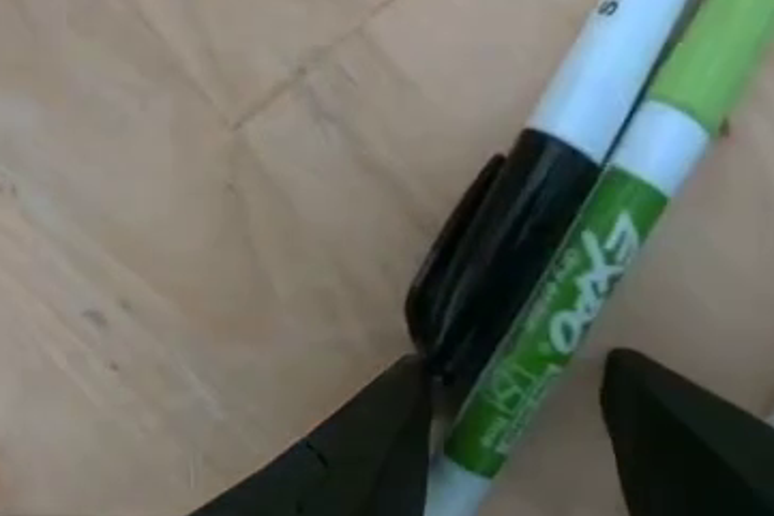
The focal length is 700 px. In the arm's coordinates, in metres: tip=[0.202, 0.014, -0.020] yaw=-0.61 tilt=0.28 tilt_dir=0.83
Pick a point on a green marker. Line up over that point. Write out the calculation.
Green marker: pixel (612, 275)
Spot straight below the gripper: (515, 378)
Gap right in the image ≈ 0.010 m
Gap up in the image ≈ 0.018 m
Image right, in the arm's axes = (cos(yaw), sin(yaw)) = (cos(-0.61), sin(-0.61)) = (0.820, -0.573)
Image up, in the arm's axes = (-sin(yaw), cos(yaw)) = (0.573, 0.820)
Move = gap right × image right + gap up × image up = 0.010 × (0.820, -0.573) + 0.018 × (0.573, 0.820) = (0.019, 0.009) m
Target = tip + move = (0.202, 0.014) + (0.019, 0.009) = (0.221, 0.023) m
Length of the move = √(0.019² + 0.009²) = 0.021 m
Already lined up (within 0.02 m)? 0.021 ≥ 0.02, so no
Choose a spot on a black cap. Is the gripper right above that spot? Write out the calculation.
Black cap: pixel (509, 247)
Spot straight below the gripper: (515, 378)
Gap right in the image ≈ -0.003 m
Gap up in the image ≈ 0.021 m
Image right, in the arm's axes = (cos(yaw), sin(yaw)) = (cos(-0.61), sin(-0.61)) = (0.820, -0.573)
Image up, in the arm's axes = (-sin(yaw), cos(yaw)) = (0.573, 0.820)
Move = gap right × image right + gap up × image up = -0.003 × (0.820, -0.573) + 0.021 × (0.573, 0.820) = (0.010, 0.019) m
Target = tip + move = (0.202, 0.014) + (0.010, 0.019) = (0.212, 0.033) m
Length of the move = √(0.010² + 0.019²) = 0.021 m
Lined up (within 0.02 m)? 0.021 ≥ 0.02, so no
